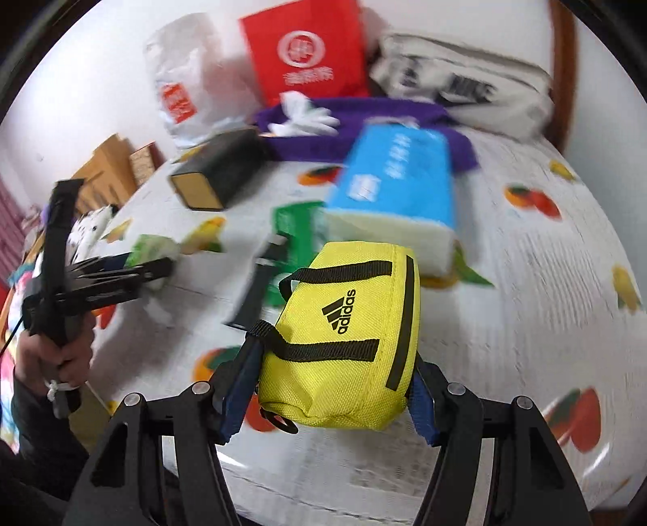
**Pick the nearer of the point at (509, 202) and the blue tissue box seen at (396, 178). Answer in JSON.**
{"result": "blue tissue box seen at (396, 178)"}

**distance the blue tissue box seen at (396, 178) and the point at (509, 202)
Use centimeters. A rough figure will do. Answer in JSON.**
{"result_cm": 16}

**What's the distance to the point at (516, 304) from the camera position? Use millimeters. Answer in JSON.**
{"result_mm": 150}

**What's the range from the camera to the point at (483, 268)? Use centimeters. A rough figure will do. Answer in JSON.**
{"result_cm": 18}

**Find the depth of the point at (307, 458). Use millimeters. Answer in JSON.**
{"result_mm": 117}

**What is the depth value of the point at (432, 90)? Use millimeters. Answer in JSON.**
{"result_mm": 319}

